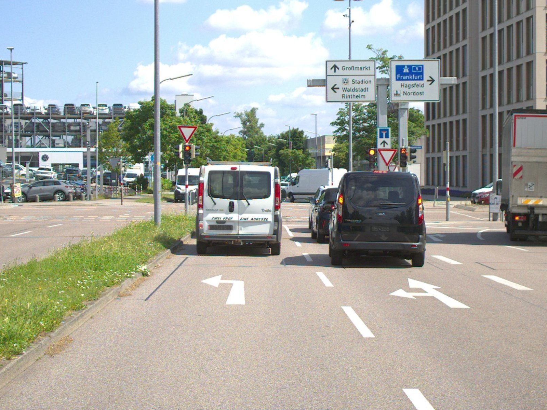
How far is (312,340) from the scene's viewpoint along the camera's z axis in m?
11.5

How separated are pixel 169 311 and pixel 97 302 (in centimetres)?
97

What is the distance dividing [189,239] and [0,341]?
19.7 meters

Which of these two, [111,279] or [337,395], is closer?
[337,395]

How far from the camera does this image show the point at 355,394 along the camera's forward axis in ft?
28.0

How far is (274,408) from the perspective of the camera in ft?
26.0

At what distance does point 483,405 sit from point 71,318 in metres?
5.06

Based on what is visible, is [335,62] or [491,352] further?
[335,62]

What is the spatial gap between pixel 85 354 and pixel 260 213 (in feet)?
48.5

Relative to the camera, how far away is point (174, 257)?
76.7ft

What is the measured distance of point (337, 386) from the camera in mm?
8843

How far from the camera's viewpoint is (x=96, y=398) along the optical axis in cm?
824

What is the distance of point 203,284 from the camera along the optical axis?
59.7 feet

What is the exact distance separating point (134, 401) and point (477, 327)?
5.84m

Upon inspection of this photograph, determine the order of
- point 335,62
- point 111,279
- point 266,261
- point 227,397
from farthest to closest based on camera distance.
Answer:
point 335,62 > point 266,261 > point 111,279 > point 227,397

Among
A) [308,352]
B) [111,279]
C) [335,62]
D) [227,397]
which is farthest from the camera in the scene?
[335,62]

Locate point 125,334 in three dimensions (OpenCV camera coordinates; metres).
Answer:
(-1.49, 1.30, 11.79)

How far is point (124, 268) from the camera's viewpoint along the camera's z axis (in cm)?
1720

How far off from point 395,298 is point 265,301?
2.06 m

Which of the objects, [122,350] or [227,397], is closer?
[227,397]

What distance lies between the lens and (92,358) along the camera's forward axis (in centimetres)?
1015

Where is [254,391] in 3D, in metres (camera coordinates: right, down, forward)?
(-0.14, 1.37, 8.70)

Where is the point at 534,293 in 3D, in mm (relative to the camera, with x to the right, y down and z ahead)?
(3889, 1311, 17532)
